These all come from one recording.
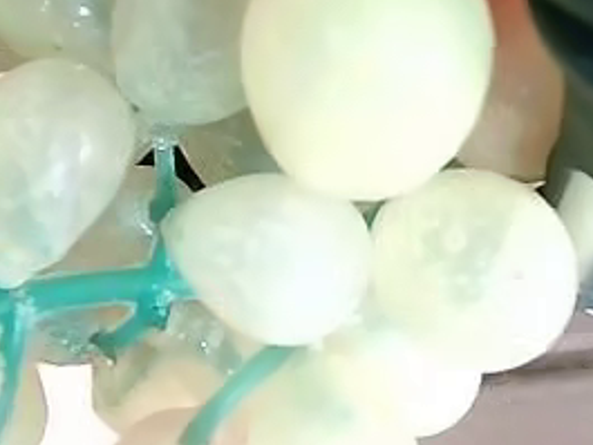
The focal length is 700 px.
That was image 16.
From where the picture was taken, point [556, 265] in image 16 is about 7.6 centimetres away.
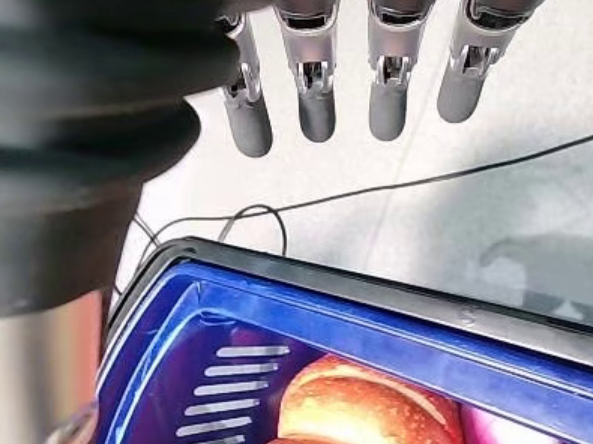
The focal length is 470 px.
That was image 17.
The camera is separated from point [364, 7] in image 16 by 6.4 centimetres.
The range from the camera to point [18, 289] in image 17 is 6.5 centimetres.
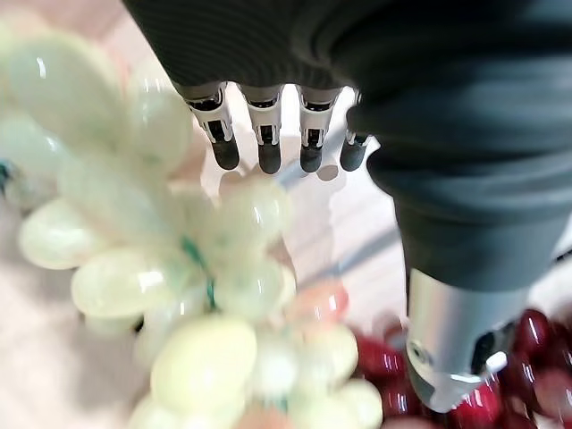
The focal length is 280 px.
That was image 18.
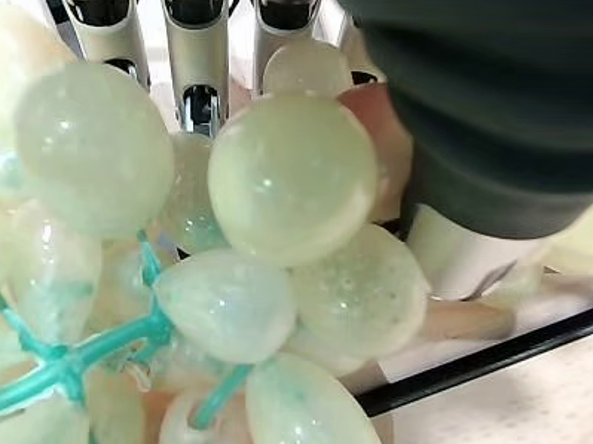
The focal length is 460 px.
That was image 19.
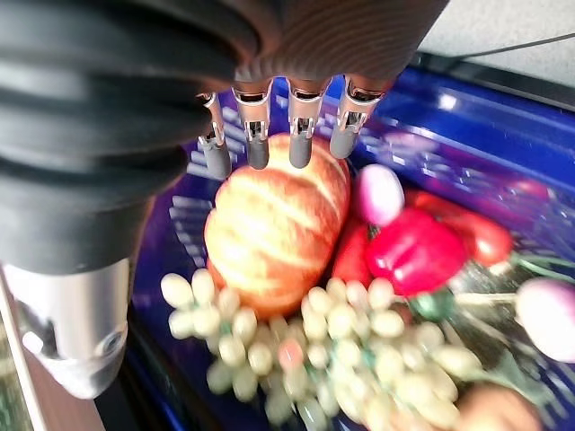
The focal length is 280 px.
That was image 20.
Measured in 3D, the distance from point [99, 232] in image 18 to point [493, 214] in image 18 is 10.3 centimetres.
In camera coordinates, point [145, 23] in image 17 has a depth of 5.1 centimetres.
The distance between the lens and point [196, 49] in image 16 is 8.0 centimetres.
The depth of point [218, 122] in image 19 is 13.8 centimetres.
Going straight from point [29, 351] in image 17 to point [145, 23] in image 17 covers 4.8 centimetres.
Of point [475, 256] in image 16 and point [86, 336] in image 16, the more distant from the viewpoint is point [86, 336] in image 16.
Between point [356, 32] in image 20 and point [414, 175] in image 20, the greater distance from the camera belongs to point [414, 175] in image 20.
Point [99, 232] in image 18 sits 8.9 centimetres from the camera.
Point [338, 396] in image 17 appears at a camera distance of 24.3 centimetres.
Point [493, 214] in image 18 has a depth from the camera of 3.9 centimetres.
